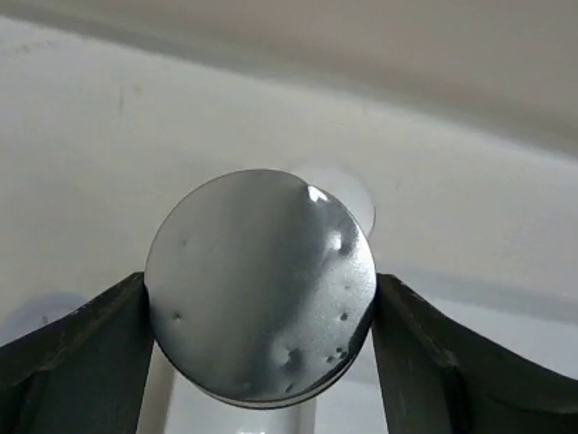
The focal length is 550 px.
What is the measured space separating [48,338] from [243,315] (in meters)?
0.044

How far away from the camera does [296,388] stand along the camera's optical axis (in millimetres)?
124

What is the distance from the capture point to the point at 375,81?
1.809 ft

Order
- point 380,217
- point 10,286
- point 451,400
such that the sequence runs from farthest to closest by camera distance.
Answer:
point 380,217 → point 10,286 → point 451,400

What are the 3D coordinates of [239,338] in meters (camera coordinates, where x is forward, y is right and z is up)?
(0.126, -0.011, -0.028)

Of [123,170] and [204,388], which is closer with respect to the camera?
[204,388]

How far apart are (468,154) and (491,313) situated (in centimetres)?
17.4

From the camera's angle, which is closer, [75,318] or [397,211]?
[75,318]

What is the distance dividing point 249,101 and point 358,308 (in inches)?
16.31

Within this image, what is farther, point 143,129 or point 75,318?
point 143,129

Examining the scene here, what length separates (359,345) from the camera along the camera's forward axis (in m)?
0.129

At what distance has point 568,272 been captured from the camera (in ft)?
1.713

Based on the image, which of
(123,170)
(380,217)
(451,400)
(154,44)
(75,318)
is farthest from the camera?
(154,44)

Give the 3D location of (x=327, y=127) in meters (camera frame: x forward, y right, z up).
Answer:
(0.529, 0.036, 0.085)

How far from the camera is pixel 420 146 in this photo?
0.551 meters

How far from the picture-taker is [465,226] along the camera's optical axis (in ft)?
1.688

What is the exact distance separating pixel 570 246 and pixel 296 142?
287 mm

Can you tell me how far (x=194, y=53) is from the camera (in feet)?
1.763

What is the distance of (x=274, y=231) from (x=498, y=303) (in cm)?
39.6

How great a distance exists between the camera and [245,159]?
19.04 inches

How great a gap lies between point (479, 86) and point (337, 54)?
0.471 ft

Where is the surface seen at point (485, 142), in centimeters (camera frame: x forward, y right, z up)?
(58.2, 20.7, 7.9)

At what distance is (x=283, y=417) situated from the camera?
1.247 feet
